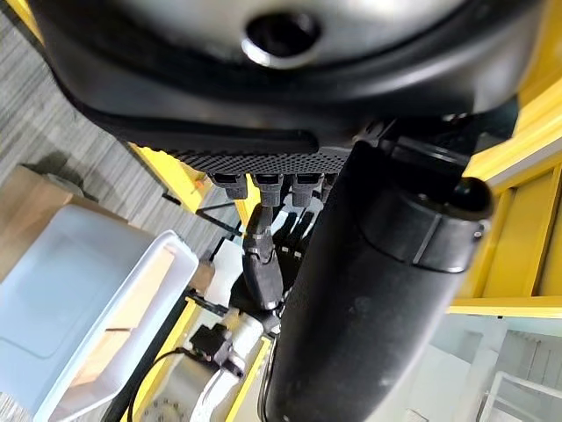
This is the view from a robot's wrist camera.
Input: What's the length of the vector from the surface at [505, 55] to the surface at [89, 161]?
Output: 50.3 inches
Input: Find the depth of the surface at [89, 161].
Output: 39.7 inches
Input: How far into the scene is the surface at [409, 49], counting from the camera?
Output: 1.7 inches
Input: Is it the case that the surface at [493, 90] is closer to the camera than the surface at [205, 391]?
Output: yes
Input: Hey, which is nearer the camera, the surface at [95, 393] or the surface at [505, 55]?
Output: the surface at [505, 55]
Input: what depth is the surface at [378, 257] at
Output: 2.7 inches
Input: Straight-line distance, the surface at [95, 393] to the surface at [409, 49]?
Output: 38.7 inches
